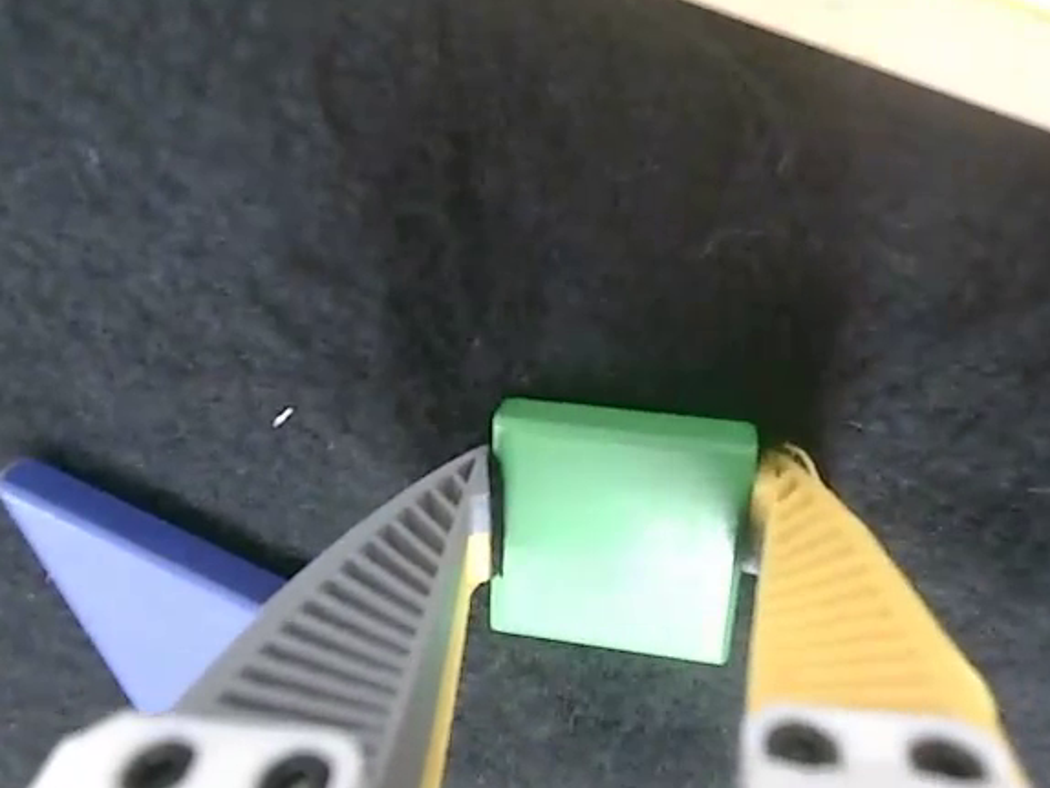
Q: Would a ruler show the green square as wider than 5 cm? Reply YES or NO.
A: NO
